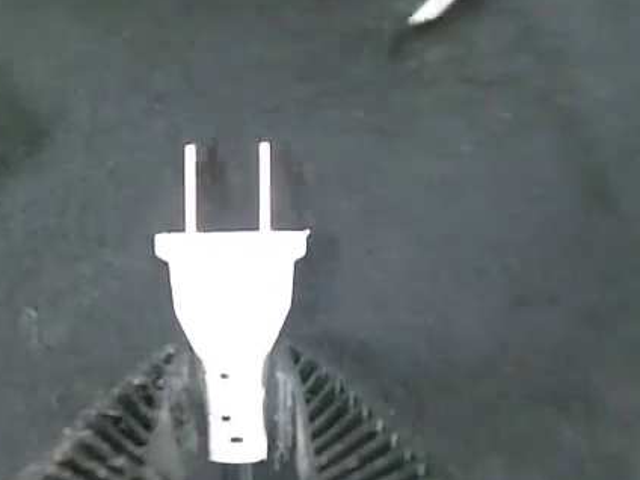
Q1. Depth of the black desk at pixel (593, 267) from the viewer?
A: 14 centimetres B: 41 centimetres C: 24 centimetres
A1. A

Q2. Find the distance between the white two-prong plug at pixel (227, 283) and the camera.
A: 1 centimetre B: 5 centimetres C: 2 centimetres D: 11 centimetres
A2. D

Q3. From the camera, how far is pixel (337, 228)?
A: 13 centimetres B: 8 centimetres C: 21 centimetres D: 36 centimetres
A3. A

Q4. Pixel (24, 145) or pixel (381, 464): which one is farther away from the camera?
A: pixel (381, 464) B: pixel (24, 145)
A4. B

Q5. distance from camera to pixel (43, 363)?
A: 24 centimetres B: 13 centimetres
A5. B

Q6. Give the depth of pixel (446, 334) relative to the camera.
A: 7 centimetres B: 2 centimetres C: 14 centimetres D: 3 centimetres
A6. C

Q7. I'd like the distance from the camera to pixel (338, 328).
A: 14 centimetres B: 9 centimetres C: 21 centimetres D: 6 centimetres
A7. A

